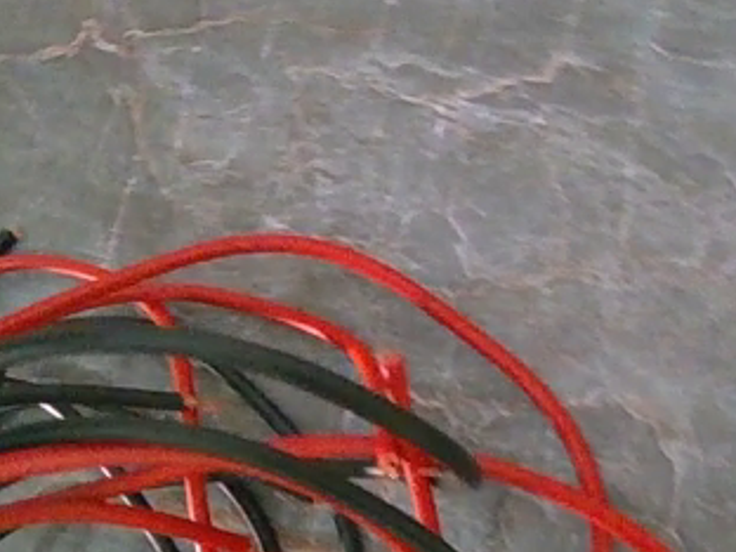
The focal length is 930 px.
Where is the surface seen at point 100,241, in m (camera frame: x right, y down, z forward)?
(-0.054, -0.007, 0.196)

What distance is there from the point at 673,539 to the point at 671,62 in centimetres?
7.9

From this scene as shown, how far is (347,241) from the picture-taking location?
17.3 cm

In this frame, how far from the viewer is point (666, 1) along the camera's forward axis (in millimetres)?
157

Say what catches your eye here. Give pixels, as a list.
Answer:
- cables (185,463)

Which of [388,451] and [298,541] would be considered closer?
[388,451]

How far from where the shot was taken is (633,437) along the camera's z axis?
14.4cm

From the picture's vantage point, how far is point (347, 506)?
0.364ft

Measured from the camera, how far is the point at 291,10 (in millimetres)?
189

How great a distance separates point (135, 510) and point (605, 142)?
0.097m

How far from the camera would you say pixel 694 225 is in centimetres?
14.7

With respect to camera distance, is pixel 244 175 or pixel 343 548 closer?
pixel 343 548

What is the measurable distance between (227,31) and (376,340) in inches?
2.88

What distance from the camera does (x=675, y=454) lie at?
0.140 meters

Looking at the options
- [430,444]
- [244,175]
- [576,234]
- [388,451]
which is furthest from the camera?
[244,175]

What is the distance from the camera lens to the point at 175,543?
0.566 ft

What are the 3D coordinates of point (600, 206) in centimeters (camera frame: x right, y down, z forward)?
(3.9, -1.2, 15.4)

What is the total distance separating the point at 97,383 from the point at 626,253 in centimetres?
10.6
